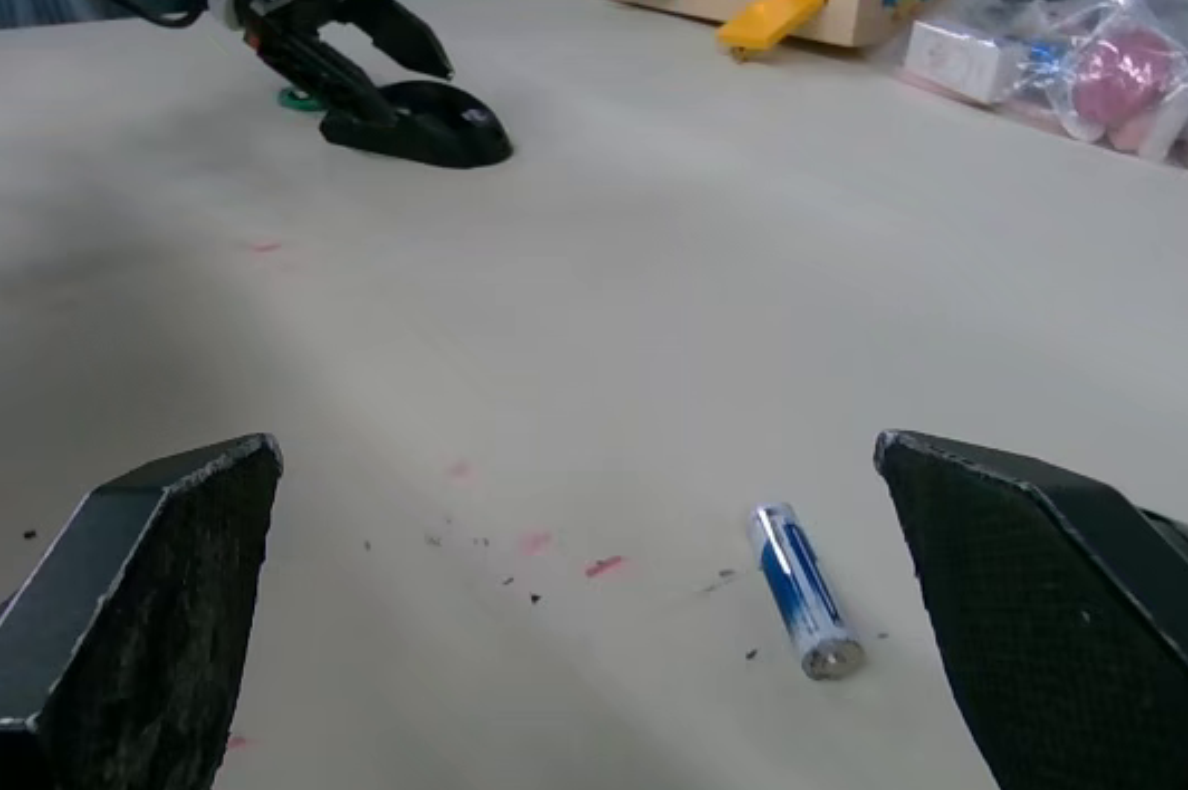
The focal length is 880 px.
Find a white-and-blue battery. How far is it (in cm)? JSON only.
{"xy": [831, 652], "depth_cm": 19.4}
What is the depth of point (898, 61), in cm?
66.5
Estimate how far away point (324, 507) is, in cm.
24.0
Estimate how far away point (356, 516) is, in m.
0.24
